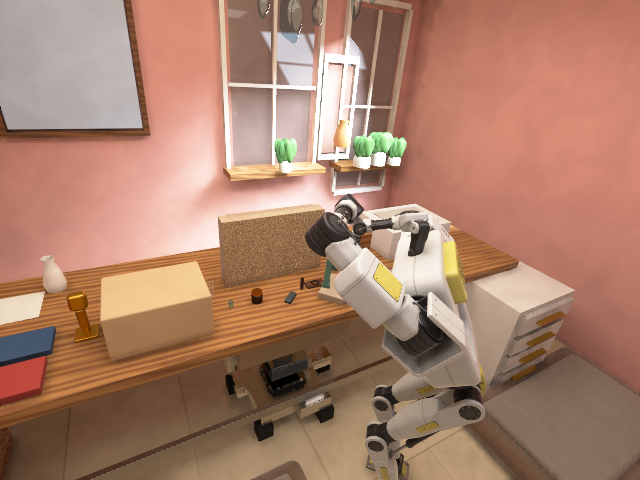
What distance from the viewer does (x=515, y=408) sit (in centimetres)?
210.4

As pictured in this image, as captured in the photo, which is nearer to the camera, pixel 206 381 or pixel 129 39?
pixel 206 381

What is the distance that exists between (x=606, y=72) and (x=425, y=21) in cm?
190.4

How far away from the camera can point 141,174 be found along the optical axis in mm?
3031

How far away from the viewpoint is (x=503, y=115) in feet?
9.987

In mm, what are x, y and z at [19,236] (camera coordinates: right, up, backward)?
(-2439, 28, -2803)

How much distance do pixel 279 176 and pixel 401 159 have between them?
1.697 m

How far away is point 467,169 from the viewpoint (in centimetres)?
345.5

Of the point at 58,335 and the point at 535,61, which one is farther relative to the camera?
the point at 535,61

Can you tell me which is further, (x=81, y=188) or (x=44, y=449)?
(x=81, y=188)

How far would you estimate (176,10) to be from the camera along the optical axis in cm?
264.8

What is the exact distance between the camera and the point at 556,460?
183.4cm

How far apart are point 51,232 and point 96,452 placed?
1.915 meters

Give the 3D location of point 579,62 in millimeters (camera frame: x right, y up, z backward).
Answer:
(1870, 1279, -2490)

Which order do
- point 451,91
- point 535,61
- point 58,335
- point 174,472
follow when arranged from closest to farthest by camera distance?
1. point 58,335
2. point 174,472
3. point 535,61
4. point 451,91

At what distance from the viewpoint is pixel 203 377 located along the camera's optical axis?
232.3cm

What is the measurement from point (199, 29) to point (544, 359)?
3678 mm

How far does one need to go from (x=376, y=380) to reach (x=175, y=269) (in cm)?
156.5

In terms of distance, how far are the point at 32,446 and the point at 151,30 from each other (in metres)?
2.822

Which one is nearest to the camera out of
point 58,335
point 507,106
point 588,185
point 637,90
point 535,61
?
point 58,335

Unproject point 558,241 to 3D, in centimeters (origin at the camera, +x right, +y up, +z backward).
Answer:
(193.8, -1.2, -280.7)

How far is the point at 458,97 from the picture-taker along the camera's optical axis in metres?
3.416

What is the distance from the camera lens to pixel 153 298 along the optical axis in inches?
57.49
